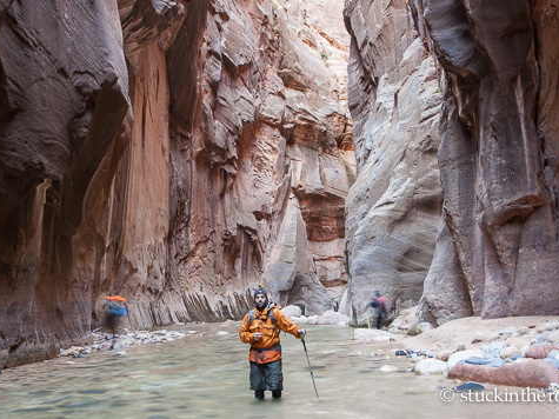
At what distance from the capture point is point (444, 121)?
51.7 ft

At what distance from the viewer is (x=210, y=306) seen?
29.8 metres

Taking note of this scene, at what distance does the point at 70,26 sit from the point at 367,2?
24.8 meters

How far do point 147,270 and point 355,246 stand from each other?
8588mm

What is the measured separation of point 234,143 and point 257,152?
21.8 feet

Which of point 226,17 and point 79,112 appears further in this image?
point 226,17

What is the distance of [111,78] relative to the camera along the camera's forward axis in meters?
10.4

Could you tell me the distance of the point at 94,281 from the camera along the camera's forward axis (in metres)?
15.7

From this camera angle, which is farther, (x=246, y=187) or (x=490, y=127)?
(x=246, y=187)

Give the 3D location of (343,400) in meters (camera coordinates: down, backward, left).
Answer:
(2.03, -5.81, -0.67)

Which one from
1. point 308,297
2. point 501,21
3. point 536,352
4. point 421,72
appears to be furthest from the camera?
point 308,297

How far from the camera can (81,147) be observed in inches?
413

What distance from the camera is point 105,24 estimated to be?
35.4 feet

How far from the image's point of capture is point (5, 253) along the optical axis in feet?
30.0

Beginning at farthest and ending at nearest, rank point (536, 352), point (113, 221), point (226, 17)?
1. point (226, 17)
2. point (113, 221)
3. point (536, 352)

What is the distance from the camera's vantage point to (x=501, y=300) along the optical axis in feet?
38.2

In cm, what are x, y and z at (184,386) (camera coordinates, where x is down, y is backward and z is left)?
(231, -710, 124)

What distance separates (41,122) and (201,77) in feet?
63.4

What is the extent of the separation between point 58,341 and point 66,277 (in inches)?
63.6

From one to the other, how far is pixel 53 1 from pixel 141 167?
11.0 m

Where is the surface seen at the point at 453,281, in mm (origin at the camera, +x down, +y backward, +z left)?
(1946, -14798, -4677)

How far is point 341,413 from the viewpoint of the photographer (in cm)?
514

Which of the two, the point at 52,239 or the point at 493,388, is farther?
the point at 52,239
